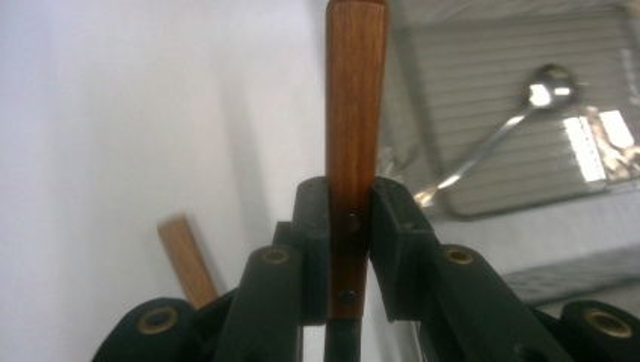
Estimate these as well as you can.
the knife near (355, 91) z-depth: 7.7 centimeters.
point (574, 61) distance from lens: 26.1 centimeters.
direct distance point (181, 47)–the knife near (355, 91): 19.0 centimeters.
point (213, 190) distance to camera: 20.3 centimeters.
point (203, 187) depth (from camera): 20.3 centimeters.
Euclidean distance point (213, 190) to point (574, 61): 29.4 centimeters.
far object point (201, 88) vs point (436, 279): Point (201, 88).
